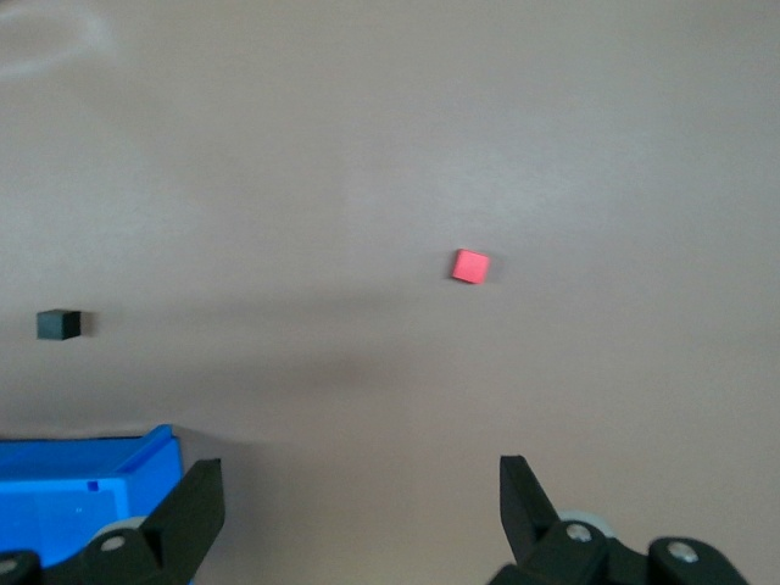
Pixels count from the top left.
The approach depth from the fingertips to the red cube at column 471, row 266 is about 41.4 cm.
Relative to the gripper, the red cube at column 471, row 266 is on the right.
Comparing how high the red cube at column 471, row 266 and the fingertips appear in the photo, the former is higher.
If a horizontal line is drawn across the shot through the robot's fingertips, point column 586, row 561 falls below it.
